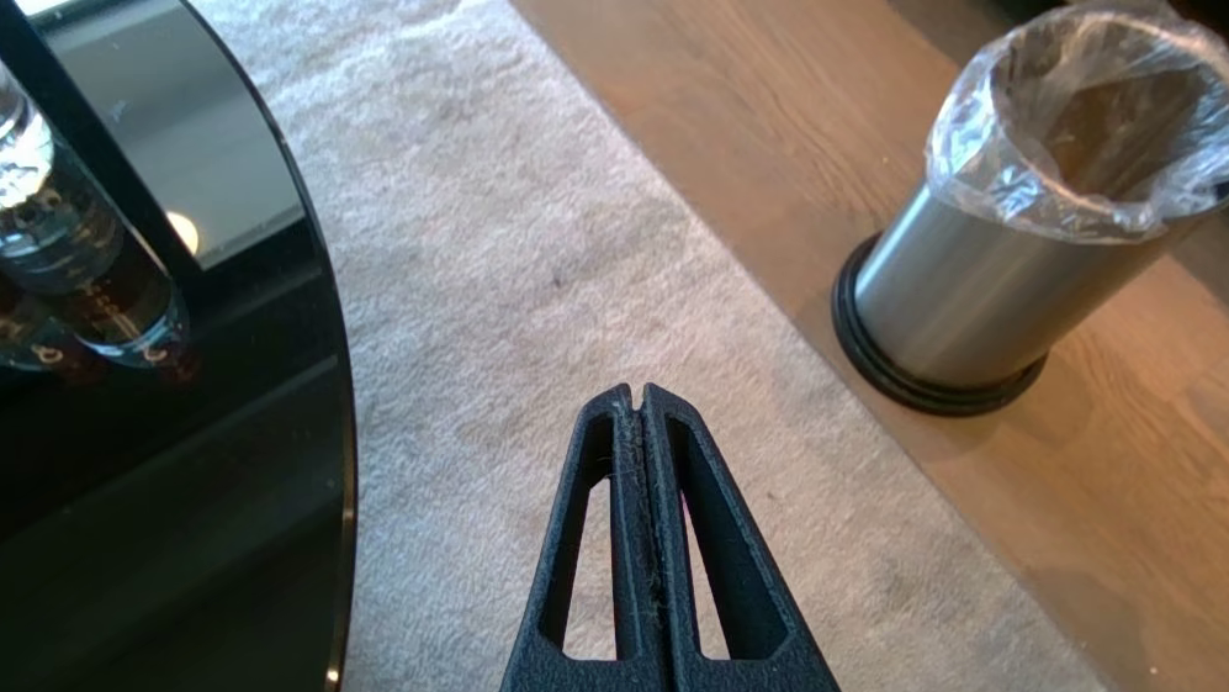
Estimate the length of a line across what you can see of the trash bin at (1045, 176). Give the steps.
True size ≈ 21.6 cm
Edges: (973, 58), (1115, 290)
Apparent size = √((1115 − 973)² + (290 − 58)²) = 272 px
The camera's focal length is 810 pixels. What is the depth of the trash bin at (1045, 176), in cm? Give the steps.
Distance from the camera = focal length × true size ÷ apparent size = 810 × 21.6 ÷ 272 = 64.3 cm
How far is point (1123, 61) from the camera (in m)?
0.636
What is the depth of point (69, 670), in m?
0.304
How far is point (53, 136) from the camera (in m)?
0.378
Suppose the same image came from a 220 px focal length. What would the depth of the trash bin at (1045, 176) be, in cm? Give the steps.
Distance from the camera = focal length × true size ÷ apparent size = 220 × 21.6 ÷ 272 = 17.5 cm
